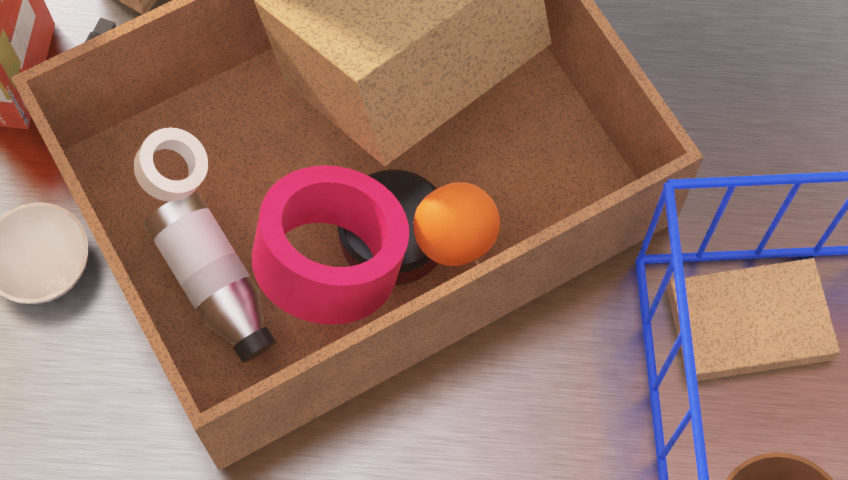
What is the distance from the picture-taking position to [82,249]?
3.656 ft

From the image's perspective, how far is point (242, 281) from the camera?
1.074m

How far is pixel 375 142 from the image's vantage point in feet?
3.427

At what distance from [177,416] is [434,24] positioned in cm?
34.7

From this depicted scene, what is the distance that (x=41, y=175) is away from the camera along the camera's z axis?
1.156 metres

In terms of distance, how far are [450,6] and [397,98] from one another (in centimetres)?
7.4

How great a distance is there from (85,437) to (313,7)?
35.8 cm

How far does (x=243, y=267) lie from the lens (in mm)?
1087

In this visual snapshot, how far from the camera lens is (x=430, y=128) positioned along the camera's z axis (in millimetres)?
1072

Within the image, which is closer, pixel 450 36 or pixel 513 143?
pixel 450 36

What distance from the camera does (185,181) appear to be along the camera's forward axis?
3.490 feet

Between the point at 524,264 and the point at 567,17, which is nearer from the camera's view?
the point at 524,264

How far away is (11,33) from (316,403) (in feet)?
1.199

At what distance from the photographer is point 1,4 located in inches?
42.39

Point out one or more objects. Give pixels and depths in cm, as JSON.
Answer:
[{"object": "bottle", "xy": [211, 274], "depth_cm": 106.7}]

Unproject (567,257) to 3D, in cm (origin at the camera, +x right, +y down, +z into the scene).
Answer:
(10.5, 1.3, 106.7)

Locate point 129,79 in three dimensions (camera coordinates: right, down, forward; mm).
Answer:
(-227, -124, 1123)

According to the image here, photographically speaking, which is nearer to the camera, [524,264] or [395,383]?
[524,264]
